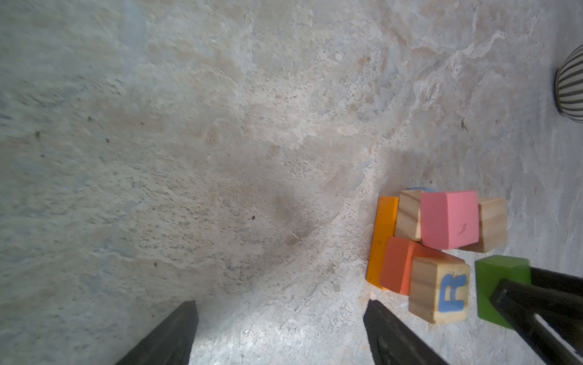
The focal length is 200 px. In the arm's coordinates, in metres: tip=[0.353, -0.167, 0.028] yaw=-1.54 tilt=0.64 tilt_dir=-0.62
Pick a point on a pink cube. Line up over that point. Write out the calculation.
Pink cube: at (449, 220)
Spot straight below the gripper: (263, 293)
Gap right in the picture ≈ 0.090 m
Gap up in the picture ≈ 0.038 m
Picture right, in the arm's axes = (cos(yaw), sin(yaw)) = (cos(-1.54), sin(-1.54)) = (0.031, -1.000)
Picture up, in the arm's axes = (-sin(yaw), cos(yaw)) = (1.000, 0.031)
Move = gap right × picture right + gap up × picture up = 0.090 × (0.031, -1.000) + 0.038 × (1.000, 0.031) = (0.041, -0.089) m
Goal = tip + move = (0.353, -0.167) + (0.041, -0.089) = (0.394, -0.256) m
Distance to move = √(0.041² + (-0.089)²) = 0.098 m
Lined up to begin with (within 0.02 m)? 0.098 ≥ 0.02, so no
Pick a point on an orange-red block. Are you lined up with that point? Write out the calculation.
Orange-red block: at (397, 265)
Spot straight below the gripper: (263, 293)
Gap right in the picture ≈ 0.077 m
Gap up in the picture ≈ 0.012 m
Picture right, in the arm's axes = (cos(yaw), sin(yaw)) = (cos(-1.54), sin(-1.54)) = (0.031, -1.000)
Picture up, in the arm's axes = (-sin(yaw), cos(yaw)) = (1.000, 0.031)
Move = gap right × picture right + gap up × picture up = 0.077 × (0.031, -1.000) + 0.012 × (1.000, 0.031) = (0.014, -0.077) m
Goal = tip + move = (0.353, -0.167) + (0.014, -0.077) = (0.367, -0.244) m
Distance to move = √(0.014² + (-0.077)²) = 0.078 m
Lined up (within 0.02 m)? 0.078 ≥ 0.02, so no
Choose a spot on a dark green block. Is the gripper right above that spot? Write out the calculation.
Dark green block: at (489, 277)
Spot straight below the gripper: (263, 293)
Gap right in the picture ≈ 0.135 m
Gap up in the picture ≈ 0.003 m
Picture right, in the arm's axes = (cos(yaw), sin(yaw)) = (cos(-1.54), sin(-1.54)) = (0.031, -1.000)
Picture up, in the arm's axes = (-sin(yaw), cos(yaw)) = (1.000, 0.031)
Move = gap right × picture right + gap up × picture up = 0.135 × (0.031, -1.000) + 0.003 × (1.000, 0.031) = (0.007, -0.135) m
Goal = tip + move = (0.353, -0.167) + (0.007, -0.135) = (0.360, -0.302) m
Distance to move = √(0.007² + (-0.135)²) = 0.135 m
Lined up (within 0.02 m)? 0.135 ≥ 0.02, so no
